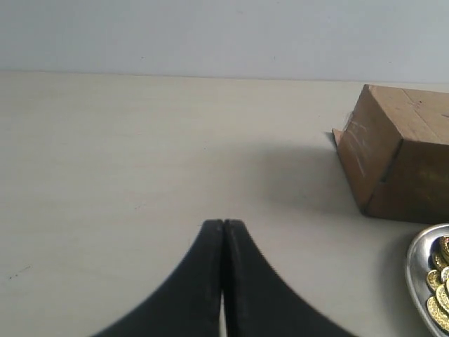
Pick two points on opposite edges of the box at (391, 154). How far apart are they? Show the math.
Physical size ≈ 16.5 cm
Endpoints: (391, 88), (391, 218)
Size in the image = 218 − 88 = 130 px
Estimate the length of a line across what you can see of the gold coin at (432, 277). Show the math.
Physical size ≈ 2.0 cm
Endpoints: (431, 270), (435, 290)
Size in the image = √((435 − 431)² + (290 − 270)²) = 20 px
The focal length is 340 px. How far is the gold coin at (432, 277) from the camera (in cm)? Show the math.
Distance from the camera = focal length × physical size / size in the image = 340 × 2.0 / 20 = 34.0 cm
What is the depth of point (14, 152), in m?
0.439
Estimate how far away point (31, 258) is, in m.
0.316
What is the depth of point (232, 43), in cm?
65.9
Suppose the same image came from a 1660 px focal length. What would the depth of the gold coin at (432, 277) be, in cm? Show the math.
Distance from the camera = focal length × physical size / size in the image = 1660 × 2.0 / 20 = 166.0 cm
